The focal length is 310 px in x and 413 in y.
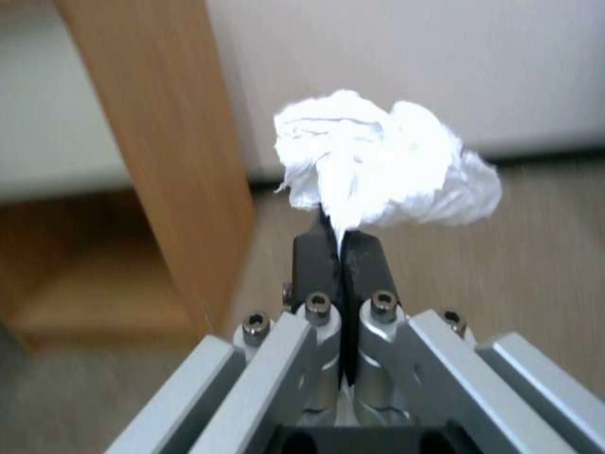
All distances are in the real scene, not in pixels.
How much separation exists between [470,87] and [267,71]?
45.0 centimetres

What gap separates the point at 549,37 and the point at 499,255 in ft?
1.200

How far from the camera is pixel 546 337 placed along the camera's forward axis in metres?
0.417

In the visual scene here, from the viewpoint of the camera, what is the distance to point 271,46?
67.5 centimetres

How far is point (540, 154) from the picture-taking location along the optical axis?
2.140ft

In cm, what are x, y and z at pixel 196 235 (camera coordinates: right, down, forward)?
(-17.8, 0.9, 51.9)

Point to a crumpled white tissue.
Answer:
(384, 157)

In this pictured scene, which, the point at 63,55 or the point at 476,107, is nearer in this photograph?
the point at 63,55

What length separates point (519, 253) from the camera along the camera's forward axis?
50.6cm

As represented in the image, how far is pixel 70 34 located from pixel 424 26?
59.7cm

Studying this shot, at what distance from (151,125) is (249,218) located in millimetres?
328

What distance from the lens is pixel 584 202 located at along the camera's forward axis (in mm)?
547

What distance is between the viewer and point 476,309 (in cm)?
45.8

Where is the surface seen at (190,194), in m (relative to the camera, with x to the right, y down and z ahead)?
(-0.184, -0.043, 0.510)

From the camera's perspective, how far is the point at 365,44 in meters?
0.649

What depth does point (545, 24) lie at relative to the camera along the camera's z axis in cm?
59.1

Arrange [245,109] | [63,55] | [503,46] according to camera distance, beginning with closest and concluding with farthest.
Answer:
[63,55] < [503,46] < [245,109]

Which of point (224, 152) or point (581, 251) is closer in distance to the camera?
point (581, 251)
